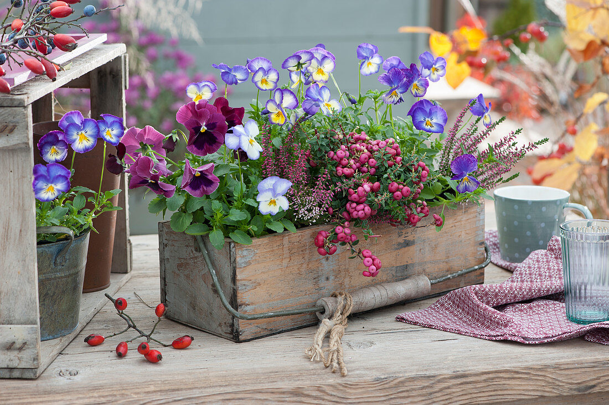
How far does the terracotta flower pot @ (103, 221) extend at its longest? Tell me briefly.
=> Judging from the image, the terracotta flower pot @ (103, 221) is about 8.3 in long.
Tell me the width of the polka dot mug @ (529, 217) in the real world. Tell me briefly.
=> The real width of the polka dot mug @ (529, 217) is roughly 3.8 in.
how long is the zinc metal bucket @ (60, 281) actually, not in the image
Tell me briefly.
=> Along its longest axis, the zinc metal bucket @ (60, 281) measures 4.7 in.
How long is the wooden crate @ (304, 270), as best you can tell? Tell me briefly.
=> Measured end to end, the wooden crate @ (304, 270) is approximately 14.5 in.
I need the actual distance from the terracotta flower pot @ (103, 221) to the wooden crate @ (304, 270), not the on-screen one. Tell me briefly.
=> Between the terracotta flower pot @ (103, 221) and the wooden crate @ (304, 270), the distance is 10.5 in.
